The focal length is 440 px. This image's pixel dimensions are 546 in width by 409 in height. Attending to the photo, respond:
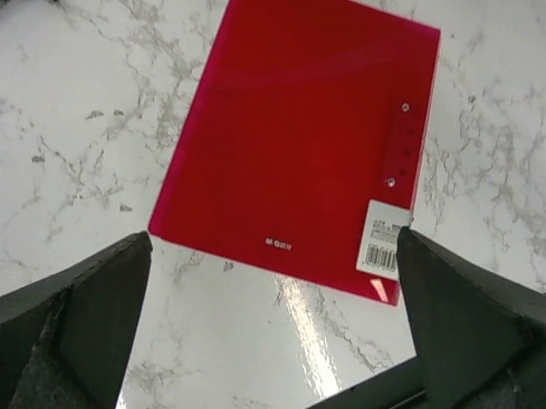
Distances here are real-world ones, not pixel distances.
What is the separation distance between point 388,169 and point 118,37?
0.296 m

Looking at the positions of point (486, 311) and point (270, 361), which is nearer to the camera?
point (486, 311)

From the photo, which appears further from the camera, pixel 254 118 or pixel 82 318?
pixel 254 118

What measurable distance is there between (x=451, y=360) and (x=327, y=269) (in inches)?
12.29

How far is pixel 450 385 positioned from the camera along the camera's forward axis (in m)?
0.104

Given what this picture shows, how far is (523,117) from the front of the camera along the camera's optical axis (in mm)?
512

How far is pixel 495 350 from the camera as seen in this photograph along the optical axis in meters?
0.081

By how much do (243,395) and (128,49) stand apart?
0.334 metres

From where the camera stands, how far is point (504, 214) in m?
0.477

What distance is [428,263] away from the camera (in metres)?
0.117

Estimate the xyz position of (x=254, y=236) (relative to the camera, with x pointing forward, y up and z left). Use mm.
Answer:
(405, -30, 18)

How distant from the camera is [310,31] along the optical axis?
1.523ft

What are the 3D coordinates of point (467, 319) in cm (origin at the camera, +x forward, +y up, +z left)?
(9.3, -2.4, -4.1)

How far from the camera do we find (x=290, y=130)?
434 mm

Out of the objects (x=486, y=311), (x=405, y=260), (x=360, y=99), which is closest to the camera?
(x=486, y=311)

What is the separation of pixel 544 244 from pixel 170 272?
403mm

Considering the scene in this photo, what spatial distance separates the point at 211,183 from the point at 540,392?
1.171 ft

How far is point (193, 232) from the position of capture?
15.54 inches

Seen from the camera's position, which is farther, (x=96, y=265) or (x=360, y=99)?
(x=360, y=99)

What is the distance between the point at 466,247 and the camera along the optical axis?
45.8 cm

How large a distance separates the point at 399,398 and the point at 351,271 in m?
0.126

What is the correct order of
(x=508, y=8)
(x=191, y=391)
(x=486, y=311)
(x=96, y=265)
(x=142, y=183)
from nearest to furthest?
(x=486, y=311) → (x=96, y=265) → (x=191, y=391) → (x=142, y=183) → (x=508, y=8)

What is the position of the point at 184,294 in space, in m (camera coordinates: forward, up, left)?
(0.384, -0.078, 0.077)
